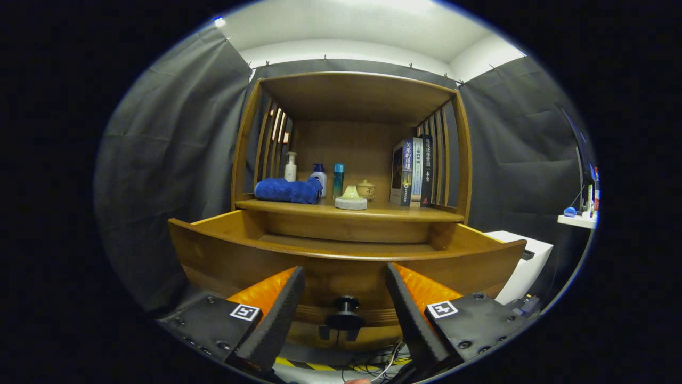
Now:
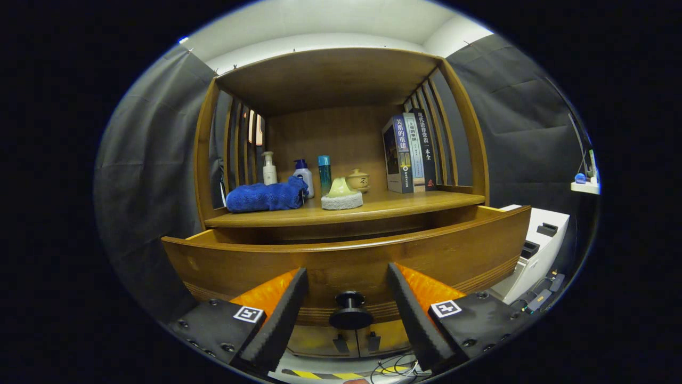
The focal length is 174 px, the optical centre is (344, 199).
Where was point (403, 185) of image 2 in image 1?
[402, 199]
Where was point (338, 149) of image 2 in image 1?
[353, 160]
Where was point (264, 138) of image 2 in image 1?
[289, 139]
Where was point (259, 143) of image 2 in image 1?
[285, 142]
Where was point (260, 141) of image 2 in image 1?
[286, 141]
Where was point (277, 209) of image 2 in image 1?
[297, 202]
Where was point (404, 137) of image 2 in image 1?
[410, 159]
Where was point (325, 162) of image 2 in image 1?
[340, 169]
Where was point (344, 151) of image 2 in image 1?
[357, 162]
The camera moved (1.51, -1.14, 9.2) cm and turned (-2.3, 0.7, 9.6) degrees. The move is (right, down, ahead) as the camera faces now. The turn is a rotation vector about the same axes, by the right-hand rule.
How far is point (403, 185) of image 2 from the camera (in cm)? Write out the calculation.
Same point in image 1: (402, 199)
Lens distortion: small
With the camera's turn undone = (402, 199) rotated by (2.3, -0.7, -9.6) degrees = (398, 183)
Shift in x = 398 - 403 = -5 px, too small to triangulate
Depth by eye ≈ 45.6 cm
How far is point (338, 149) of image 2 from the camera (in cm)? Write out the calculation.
Same point in image 1: (353, 160)
Lens distortion: too large to triangulate
Depth by eye ≈ 61.8 cm
